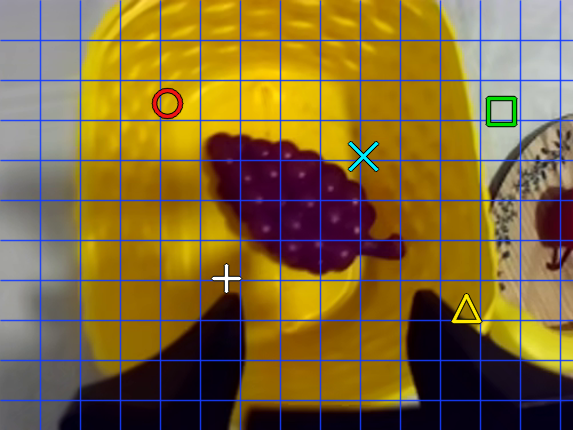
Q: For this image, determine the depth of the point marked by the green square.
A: It's roughly 31.6 cm from the lens.
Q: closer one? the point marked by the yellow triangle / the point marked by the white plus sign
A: That would be the point marked by the yellow triangle.
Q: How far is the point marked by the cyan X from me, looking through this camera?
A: Depth: 30.4 cm.
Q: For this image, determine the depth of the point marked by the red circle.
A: I'd say 28.7 cm.
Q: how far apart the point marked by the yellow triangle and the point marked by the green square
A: Roughly 19.3 cm.
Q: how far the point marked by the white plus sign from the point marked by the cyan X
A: Around 12.7 cm, point to point.
